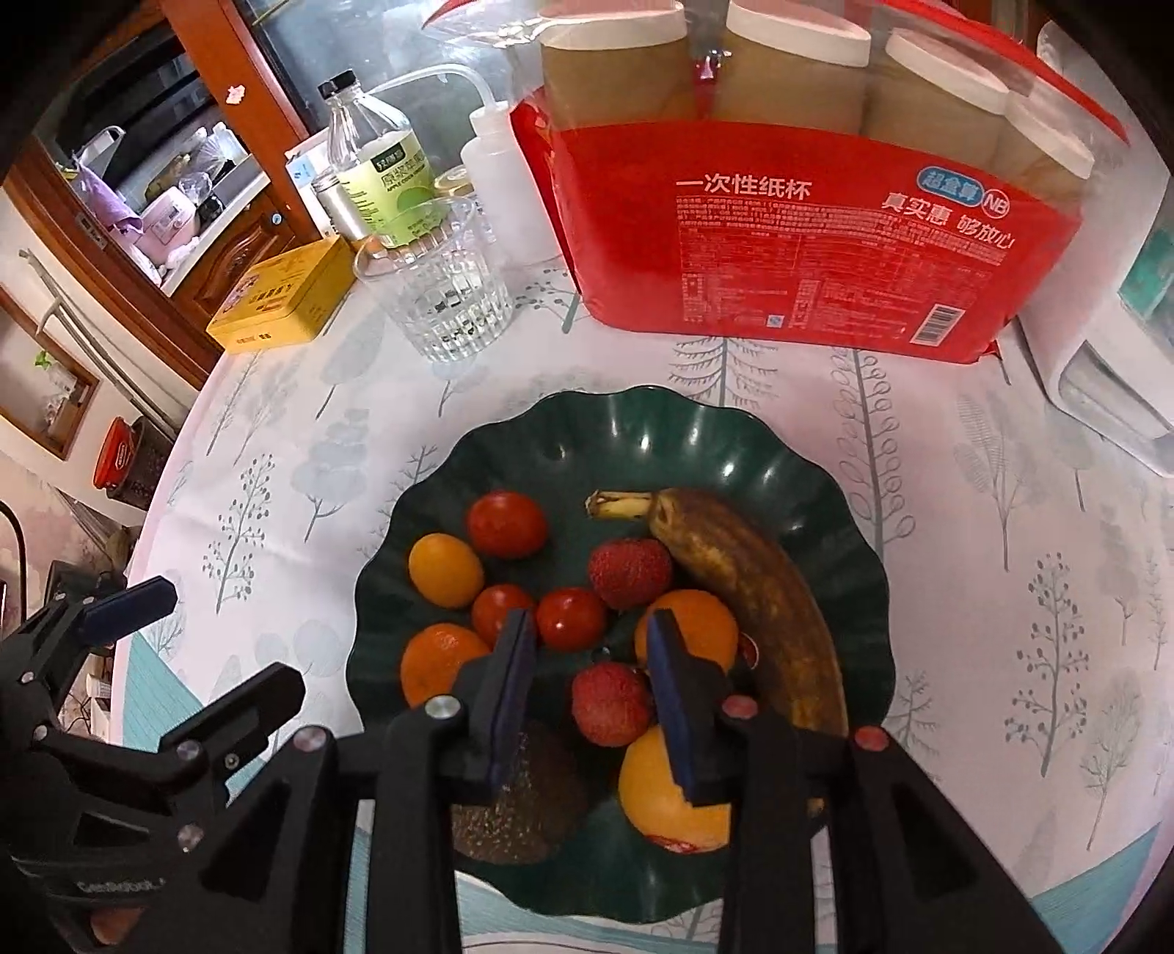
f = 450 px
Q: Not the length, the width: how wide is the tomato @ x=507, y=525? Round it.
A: About 0.04 m, judging by the image.
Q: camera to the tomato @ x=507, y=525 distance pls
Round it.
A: 0.19 m.
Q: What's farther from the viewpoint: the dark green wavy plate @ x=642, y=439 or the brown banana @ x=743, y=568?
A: The dark green wavy plate sits farther back.
